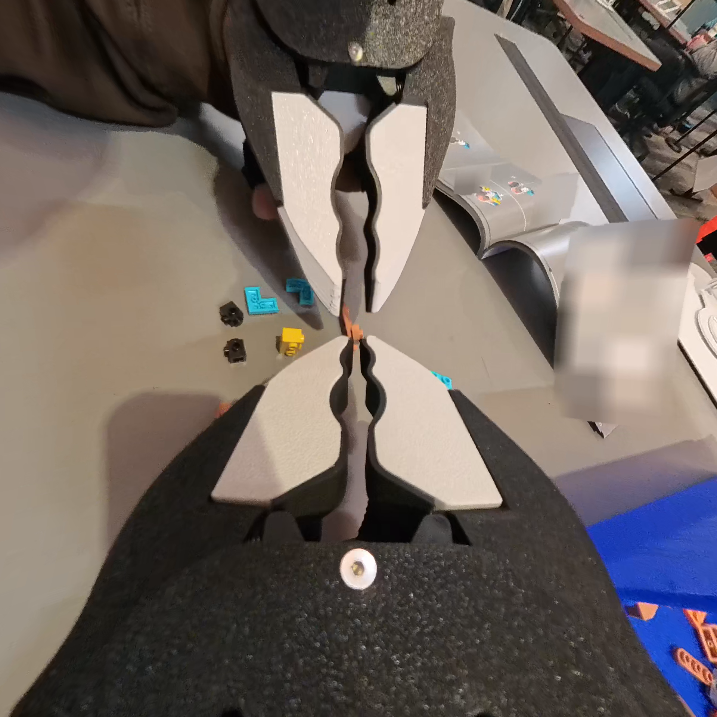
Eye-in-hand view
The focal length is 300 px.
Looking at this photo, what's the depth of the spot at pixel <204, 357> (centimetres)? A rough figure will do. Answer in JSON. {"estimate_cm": 15}
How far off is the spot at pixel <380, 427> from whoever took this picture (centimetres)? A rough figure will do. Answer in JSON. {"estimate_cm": 8}
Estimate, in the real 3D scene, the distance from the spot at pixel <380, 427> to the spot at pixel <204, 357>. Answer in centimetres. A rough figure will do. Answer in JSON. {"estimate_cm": 11}
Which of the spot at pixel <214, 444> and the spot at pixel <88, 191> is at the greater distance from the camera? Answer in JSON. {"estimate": "spot at pixel <88, 191>"}
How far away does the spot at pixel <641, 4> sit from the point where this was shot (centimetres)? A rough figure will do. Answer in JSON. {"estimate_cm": 320}
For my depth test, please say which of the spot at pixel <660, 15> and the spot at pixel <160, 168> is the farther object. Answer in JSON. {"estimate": "spot at pixel <660, 15>"}
